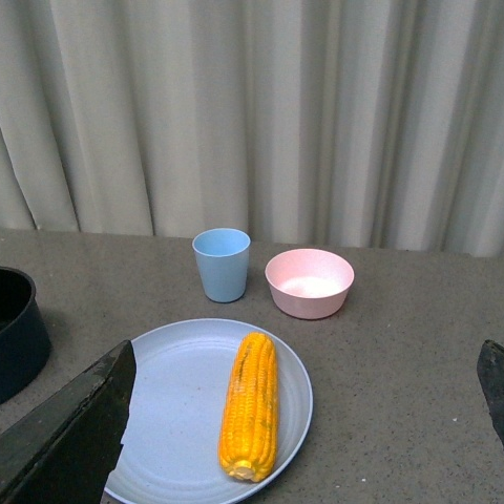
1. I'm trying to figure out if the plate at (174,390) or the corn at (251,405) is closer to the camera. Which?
Looking at the plate at (174,390) and the corn at (251,405), what sits nearer the lens is the corn.
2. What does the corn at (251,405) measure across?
To fit around the corn at (251,405), the fingers should spread 1.9 inches.
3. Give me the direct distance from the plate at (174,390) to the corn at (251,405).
The direct distance between the plate at (174,390) and the corn at (251,405) works out to 4.2 inches.
